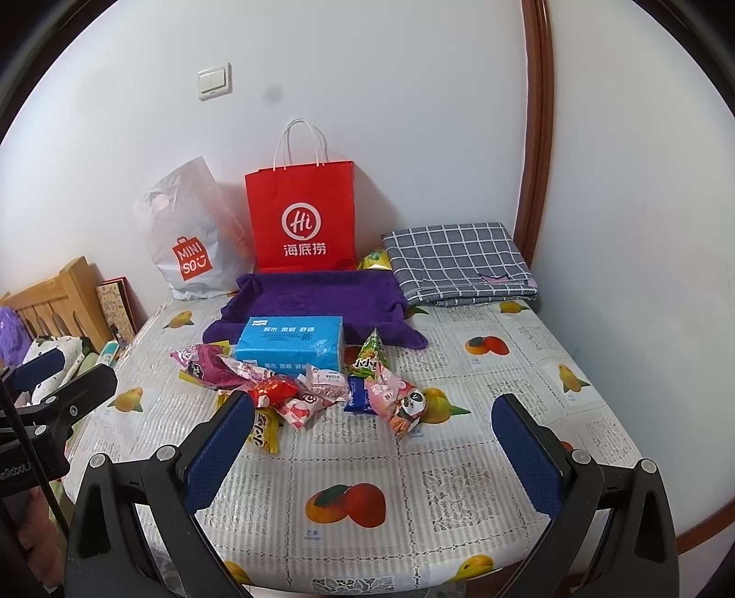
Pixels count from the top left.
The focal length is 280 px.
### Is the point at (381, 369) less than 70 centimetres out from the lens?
yep

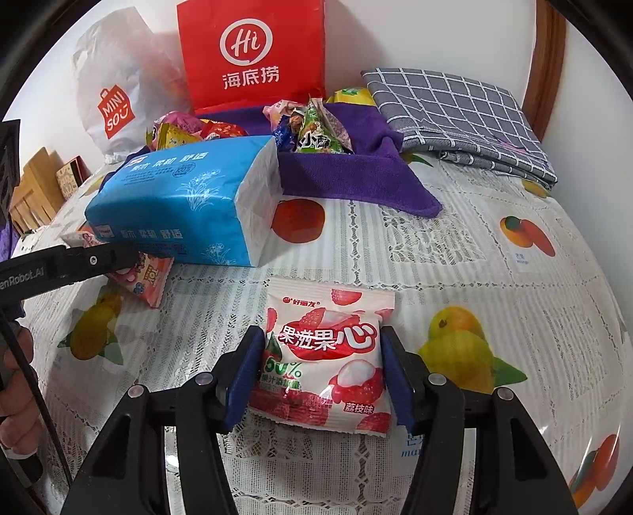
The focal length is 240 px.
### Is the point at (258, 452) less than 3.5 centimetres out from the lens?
nope

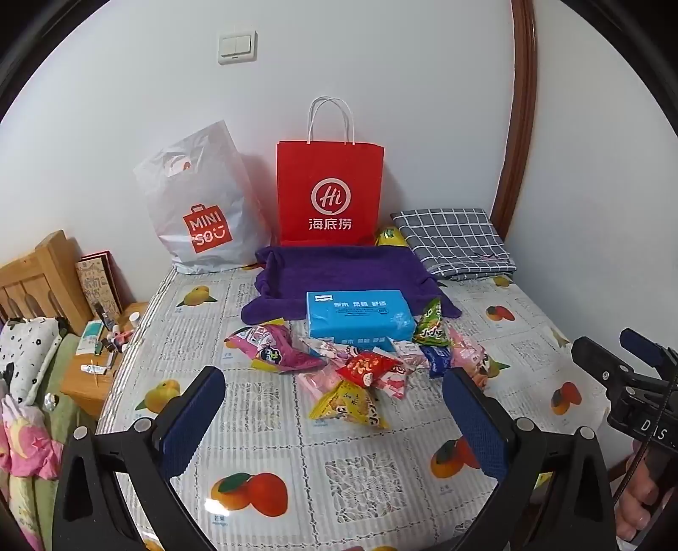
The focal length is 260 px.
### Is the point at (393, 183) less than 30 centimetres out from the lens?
nope

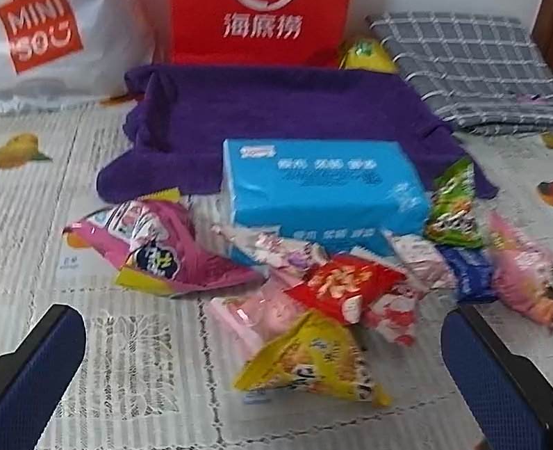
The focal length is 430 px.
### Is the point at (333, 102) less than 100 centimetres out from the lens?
yep

